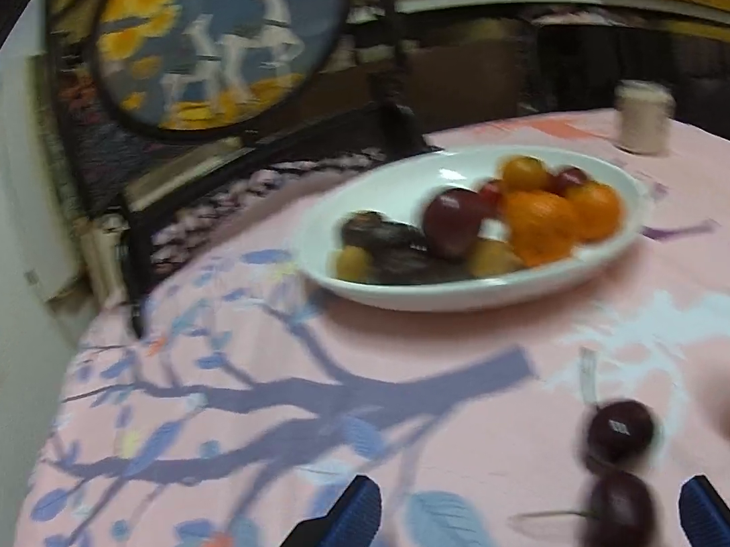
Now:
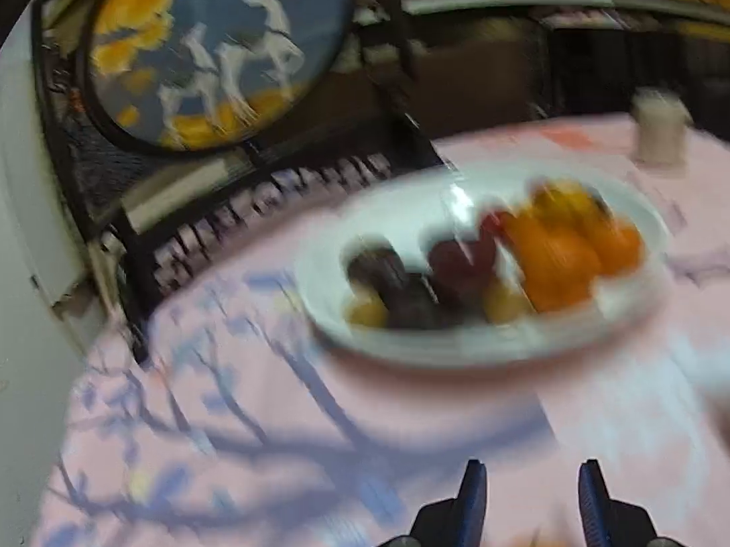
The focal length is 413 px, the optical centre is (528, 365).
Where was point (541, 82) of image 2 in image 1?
[531, 81]
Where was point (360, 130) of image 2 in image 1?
[355, 117]
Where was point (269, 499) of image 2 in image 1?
[258, 445]
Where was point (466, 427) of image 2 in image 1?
[453, 372]
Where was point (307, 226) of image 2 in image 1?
[302, 207]
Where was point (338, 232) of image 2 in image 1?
[332, 206]
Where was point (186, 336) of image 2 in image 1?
[182, 309]
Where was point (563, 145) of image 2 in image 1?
[551, 134]
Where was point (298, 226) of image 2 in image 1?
[294, 208]
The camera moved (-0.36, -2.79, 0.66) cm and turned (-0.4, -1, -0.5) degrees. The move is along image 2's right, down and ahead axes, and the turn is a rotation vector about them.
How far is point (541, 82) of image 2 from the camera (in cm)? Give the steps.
Match in image 1: (531, 81)
Lens distortion: too large to triangulate
Estimated depth ≈ 95.7 cm
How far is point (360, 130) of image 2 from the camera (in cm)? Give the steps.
Match in image 1: (355, 117)
Lens distortion: too large to triangulate
Estimated depth ≈ 37.6 cm
